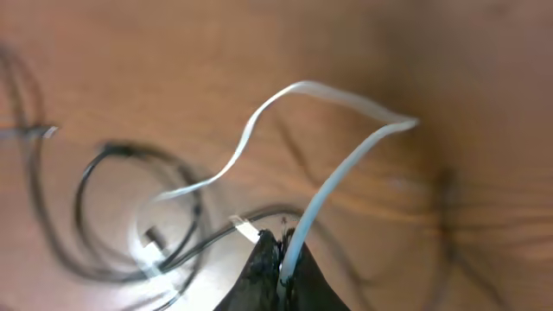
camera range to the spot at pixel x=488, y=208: 31.5 cm.
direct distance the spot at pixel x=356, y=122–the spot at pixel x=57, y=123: 32.9 cm.
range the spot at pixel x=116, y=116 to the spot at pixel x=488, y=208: 42.9 cm.
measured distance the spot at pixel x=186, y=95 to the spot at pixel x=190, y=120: 2.9 cm.
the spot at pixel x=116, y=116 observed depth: 30.6 cm.
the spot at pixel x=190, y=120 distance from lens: 30.9 cm.
